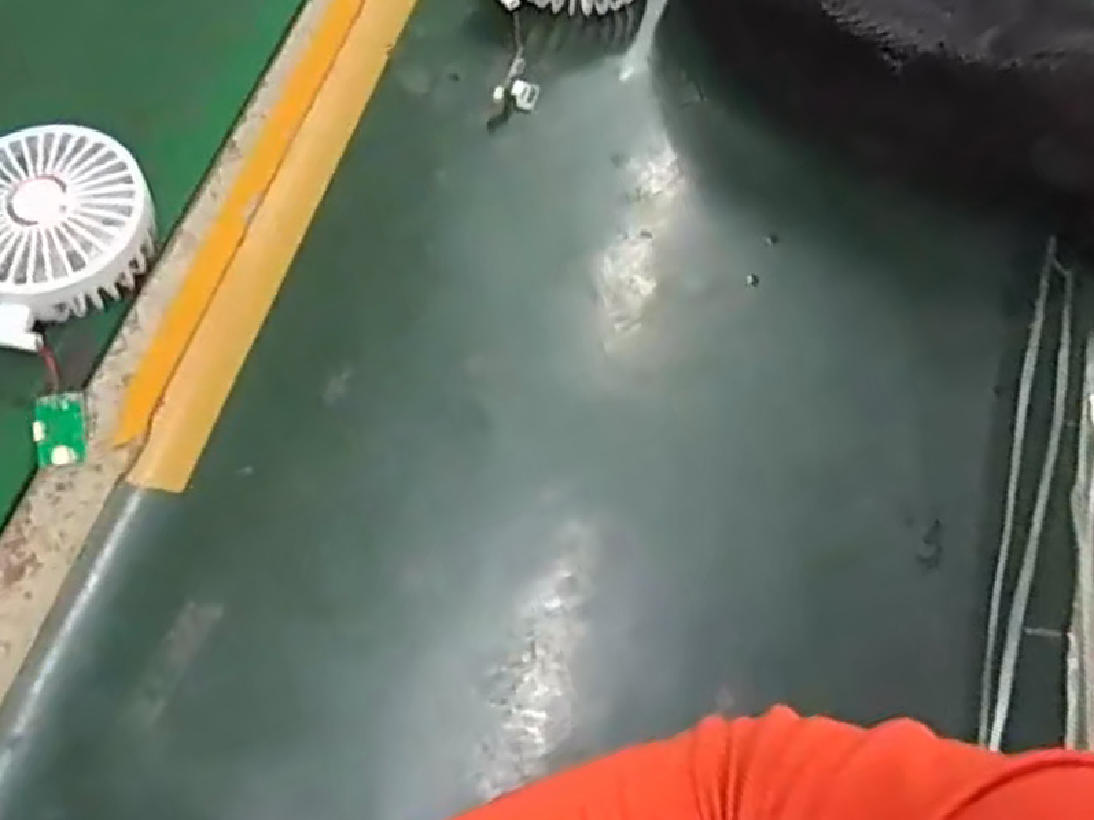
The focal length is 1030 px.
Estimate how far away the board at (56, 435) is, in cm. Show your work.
Opposite edges: (60, 392), (60, 467)
Actual size ≈ 3.2 cm
Apparent size = 467 - 392 = 75 px
Depth = focal length · actual size / apparent size = 1030 · 3.2 / 75 = 43.9 cm
